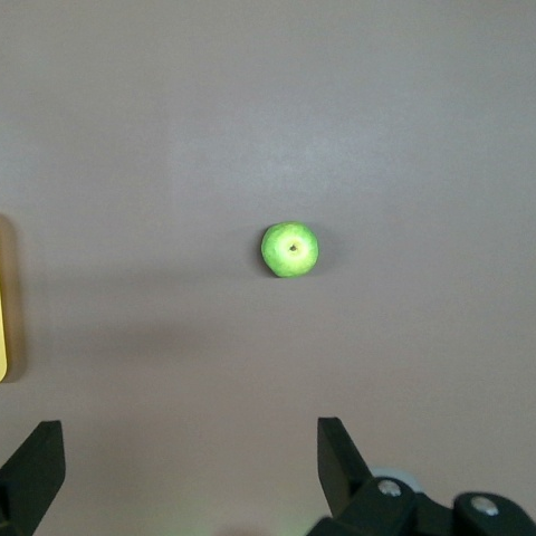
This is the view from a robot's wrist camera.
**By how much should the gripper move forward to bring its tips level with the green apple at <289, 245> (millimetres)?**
415 millimetres in the pointing direction.

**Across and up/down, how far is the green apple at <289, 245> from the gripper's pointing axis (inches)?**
Go 4.2 inches right and 1.8 inches up.

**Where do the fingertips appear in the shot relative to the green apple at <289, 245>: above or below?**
In the shot, the fingertips are below the green apple at <289, 245>.

